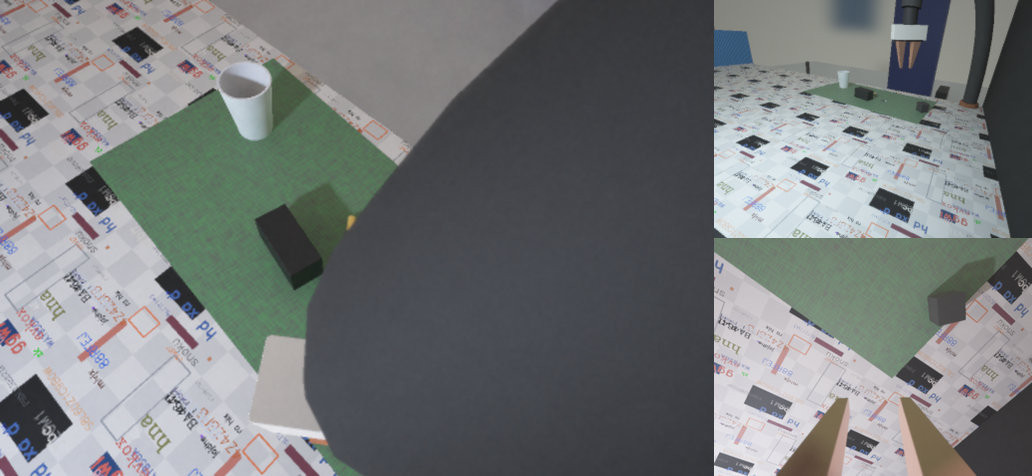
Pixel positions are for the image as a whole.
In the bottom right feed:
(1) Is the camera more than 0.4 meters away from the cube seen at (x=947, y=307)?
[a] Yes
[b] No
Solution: b
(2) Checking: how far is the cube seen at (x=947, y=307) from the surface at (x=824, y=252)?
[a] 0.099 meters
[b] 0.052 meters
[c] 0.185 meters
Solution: c
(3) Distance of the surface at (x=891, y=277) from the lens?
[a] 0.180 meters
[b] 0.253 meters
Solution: b
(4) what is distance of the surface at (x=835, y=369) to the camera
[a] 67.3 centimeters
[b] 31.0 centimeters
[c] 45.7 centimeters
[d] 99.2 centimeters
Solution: b
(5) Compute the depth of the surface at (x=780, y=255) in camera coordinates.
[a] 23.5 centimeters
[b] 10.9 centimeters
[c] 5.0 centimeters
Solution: a
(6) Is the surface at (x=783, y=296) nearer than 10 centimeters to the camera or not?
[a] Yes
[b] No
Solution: b
